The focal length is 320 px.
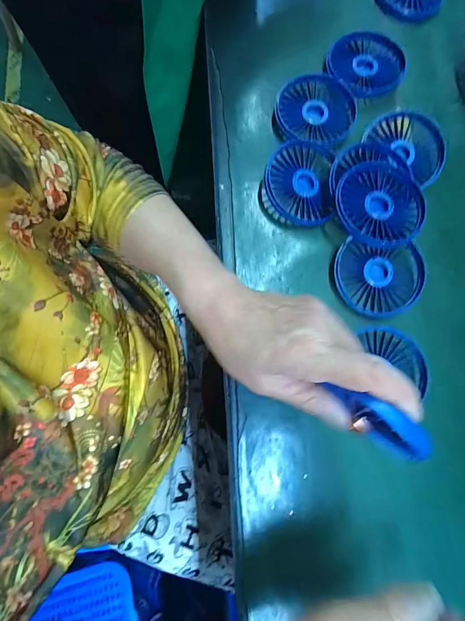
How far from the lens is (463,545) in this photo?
0.302m

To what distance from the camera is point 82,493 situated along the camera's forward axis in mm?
227

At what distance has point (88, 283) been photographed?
24.7 cm

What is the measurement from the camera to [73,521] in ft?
0.724

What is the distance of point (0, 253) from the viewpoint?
0.553ft

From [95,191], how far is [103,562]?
24.54 inches

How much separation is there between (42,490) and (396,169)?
41.1 cm

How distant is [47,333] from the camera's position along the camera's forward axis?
0.680 feet

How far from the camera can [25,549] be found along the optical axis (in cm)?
19.8

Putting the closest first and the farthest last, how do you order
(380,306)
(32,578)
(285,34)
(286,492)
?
(32,578) < (286,492) < (380,306) < (285,34)

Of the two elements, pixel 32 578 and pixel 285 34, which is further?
pixel 285 34

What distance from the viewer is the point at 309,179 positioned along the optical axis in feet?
1.107

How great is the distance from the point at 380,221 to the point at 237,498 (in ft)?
0.950

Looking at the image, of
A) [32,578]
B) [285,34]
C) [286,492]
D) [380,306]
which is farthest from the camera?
[285,34]

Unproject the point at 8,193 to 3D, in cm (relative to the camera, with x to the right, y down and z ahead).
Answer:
(-13.2, -6.9, 18.3)

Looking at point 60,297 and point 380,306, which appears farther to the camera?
point 380,306

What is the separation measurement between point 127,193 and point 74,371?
0.150 m

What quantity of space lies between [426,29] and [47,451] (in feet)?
2.017

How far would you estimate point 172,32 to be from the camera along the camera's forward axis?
39.4 cm

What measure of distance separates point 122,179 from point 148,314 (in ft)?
0.486

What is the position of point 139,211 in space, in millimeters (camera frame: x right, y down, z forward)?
(-78, -82, 261)

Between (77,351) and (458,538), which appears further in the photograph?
(458,538)

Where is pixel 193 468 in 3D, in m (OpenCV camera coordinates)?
(-0.055, 0.218, 0.451)
